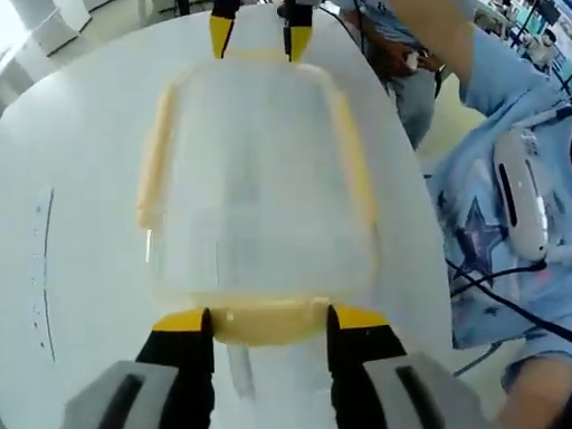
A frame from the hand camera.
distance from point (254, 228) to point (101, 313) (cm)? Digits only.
23.3
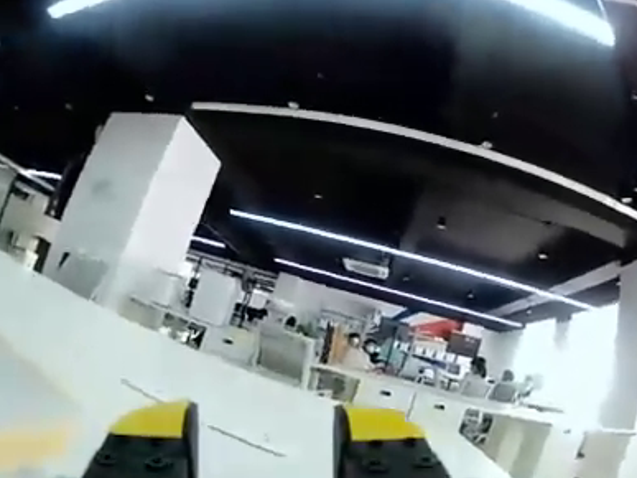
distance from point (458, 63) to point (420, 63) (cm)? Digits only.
28.2
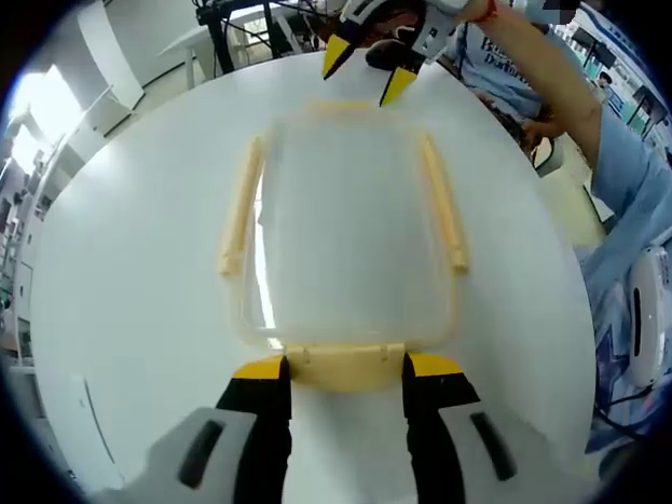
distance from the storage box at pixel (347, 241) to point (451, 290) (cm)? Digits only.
7.4
